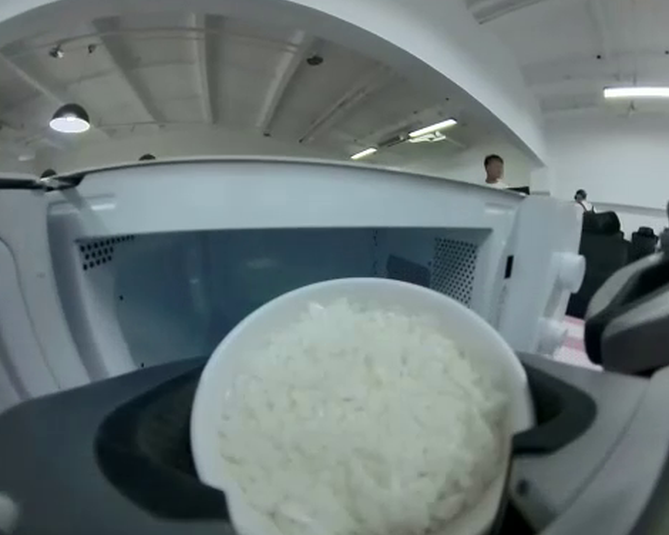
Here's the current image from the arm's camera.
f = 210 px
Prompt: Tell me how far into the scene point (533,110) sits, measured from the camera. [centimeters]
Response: 208.9 centimeters

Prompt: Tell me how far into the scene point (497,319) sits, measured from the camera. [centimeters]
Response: 16.9 centimeters

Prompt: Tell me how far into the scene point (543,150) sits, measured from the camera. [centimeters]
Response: 243.1 centimeters

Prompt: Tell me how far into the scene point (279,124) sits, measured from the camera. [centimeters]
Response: 478.6 centimeters

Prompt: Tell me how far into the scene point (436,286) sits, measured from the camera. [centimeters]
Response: 22.0 centimeters

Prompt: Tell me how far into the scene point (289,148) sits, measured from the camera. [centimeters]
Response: 562.0 centimeters

